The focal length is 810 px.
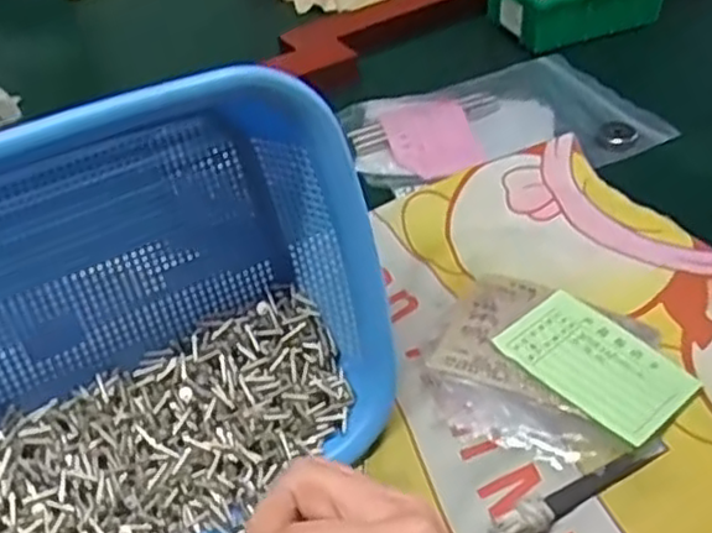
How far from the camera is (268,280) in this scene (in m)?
0.436

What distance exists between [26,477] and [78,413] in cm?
3.7

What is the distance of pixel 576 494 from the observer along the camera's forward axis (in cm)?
39.0

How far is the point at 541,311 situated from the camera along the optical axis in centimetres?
46.4

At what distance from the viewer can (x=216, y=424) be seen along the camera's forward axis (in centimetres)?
40.3

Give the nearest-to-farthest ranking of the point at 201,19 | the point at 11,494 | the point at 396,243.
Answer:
the point at 11,494 → the point at 396,243 → the point at 201,19

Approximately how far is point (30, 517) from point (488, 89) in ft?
1.607

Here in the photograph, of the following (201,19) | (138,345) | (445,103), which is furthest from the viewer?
(201,19)

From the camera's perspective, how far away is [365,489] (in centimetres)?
27.5

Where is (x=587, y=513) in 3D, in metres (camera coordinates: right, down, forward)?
(0.112, 0.119, 0.390)

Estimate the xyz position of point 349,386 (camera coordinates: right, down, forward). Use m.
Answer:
(-0.003, 0.062, 0.419)

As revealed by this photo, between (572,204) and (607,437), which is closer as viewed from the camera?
(607,437)

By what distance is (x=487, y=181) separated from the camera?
57.1 cm

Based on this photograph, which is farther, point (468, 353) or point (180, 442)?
point (468, 353)

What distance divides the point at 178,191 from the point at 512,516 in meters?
0.228

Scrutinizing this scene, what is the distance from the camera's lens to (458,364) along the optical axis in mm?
441

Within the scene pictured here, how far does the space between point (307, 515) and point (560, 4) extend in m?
0.563

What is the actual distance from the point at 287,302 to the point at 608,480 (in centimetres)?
18.4

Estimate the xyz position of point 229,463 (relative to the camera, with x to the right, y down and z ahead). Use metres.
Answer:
(-0.062, 0.096, 0.396)

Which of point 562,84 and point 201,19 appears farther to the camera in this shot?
point 201,19

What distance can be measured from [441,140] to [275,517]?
40.3 cm

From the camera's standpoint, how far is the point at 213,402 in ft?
1.331

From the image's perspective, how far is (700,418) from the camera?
1.396ft
